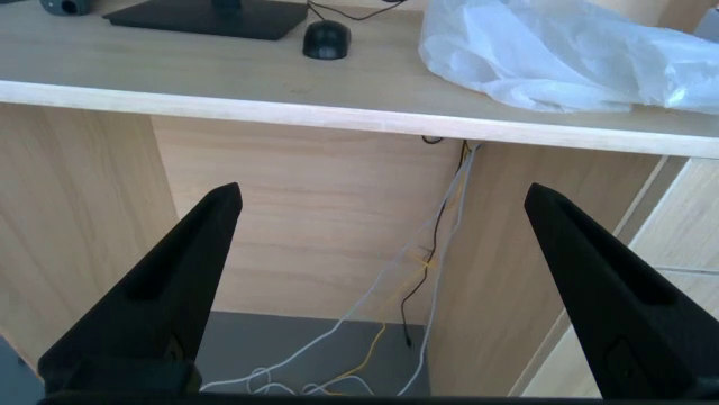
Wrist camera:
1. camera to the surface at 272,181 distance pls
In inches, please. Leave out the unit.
35.8
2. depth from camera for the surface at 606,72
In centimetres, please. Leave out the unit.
28.0
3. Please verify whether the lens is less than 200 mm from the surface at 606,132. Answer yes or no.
No.
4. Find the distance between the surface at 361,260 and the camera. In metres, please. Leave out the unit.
1.055
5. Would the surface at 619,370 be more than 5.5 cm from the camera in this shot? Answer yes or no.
Yes.
